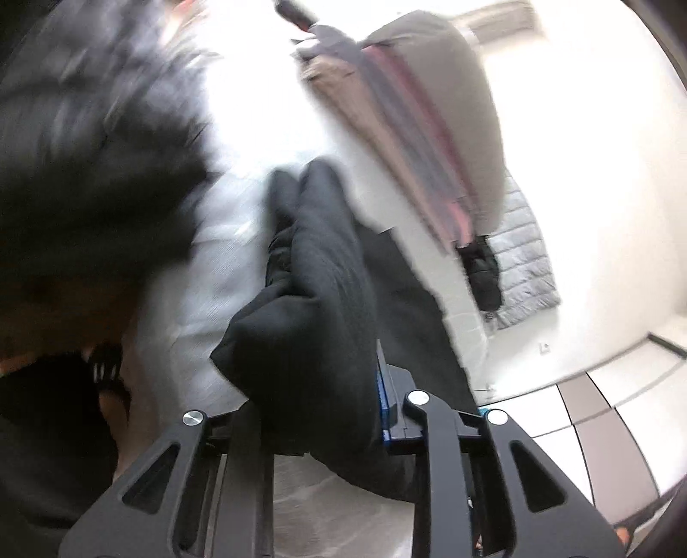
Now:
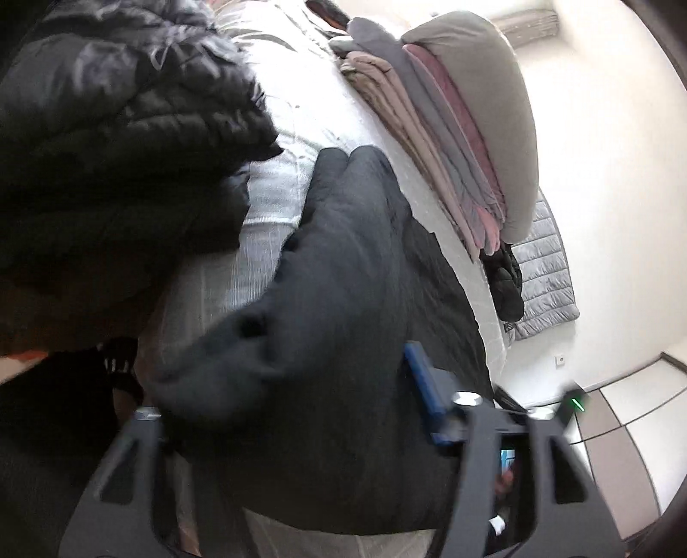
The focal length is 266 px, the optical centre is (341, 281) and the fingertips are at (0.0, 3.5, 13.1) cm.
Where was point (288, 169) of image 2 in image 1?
[233, 189]
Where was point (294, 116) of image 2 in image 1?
[245, 135]
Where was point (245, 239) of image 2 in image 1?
[201, 250]
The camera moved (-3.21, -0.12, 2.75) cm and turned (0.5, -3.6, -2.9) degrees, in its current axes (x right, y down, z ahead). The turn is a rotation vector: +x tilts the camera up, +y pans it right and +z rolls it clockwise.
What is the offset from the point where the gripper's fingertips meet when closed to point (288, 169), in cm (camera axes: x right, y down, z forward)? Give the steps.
Same point in image 1: (233, 189)
Lens distortion: too large to triangulate
Estimated depth ~ 18.9 cm
Right of the camera ~ -4.1 cm
Down from the camera ~ -8.6 cm
Offset = (right, down, depth) - fingertips = (-4.1, -8.6, 18.9) - (0.0, 3.5, 13.1) = (-4.1, -12.1, 5.8) cm
Between the fingers? no
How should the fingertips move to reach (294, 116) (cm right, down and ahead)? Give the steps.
Same point in image 1: (245, 135)
Lens distortion: too large to triangulate
Estimated depth ~ 21.5 cm
Right of the camera ~ -4.5 cm
Down from the camera ~ -15.7 cm
Offset = (right, down, depth) - fingertips = (-4.5, -15.7, 21.5) - (0.0, 3.5, 13.1) = (-4.5, -19.2, 8.4) cm
Between the fingers? no
